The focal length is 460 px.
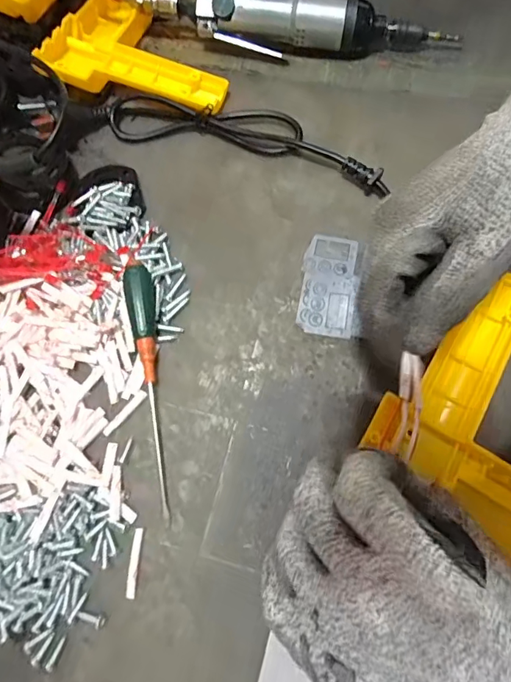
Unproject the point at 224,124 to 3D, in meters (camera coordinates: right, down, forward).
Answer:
(-0.024, -0.165, 0.328)

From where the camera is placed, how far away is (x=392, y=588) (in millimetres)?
178

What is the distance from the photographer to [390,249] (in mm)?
206

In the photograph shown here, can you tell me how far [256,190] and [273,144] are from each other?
3.7cm

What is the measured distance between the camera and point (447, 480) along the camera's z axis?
0.852 ft

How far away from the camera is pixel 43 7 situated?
0.365 metres

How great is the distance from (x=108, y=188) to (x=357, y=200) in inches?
7.20

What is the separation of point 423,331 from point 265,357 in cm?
10.5

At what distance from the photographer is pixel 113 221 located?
0.320 m

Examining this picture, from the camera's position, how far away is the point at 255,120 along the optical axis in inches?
13.06

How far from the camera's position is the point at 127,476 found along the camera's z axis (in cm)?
28.3

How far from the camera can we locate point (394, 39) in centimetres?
33.7

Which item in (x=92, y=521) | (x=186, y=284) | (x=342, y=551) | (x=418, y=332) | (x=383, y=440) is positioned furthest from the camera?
(x=186, y=284)

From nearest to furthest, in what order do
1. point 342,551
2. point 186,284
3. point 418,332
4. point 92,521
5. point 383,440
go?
point 342,551 < point 418,332 < point 383,440 < point 92,521 < point 186,284

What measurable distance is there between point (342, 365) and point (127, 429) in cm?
13.2

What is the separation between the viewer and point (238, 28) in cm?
33.5

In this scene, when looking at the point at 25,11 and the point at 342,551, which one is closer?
the point at 342,551

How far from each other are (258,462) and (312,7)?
333mm

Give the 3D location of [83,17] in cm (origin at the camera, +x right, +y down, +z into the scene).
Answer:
(-14.4, -26.8, 34.7)

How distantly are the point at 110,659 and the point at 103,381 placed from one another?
0.134 m

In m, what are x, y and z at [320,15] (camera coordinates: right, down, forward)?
(0.051, -0.256, 0.322)

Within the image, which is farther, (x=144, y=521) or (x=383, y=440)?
(x=144, y=521)

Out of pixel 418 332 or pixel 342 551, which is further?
pixel 418 332
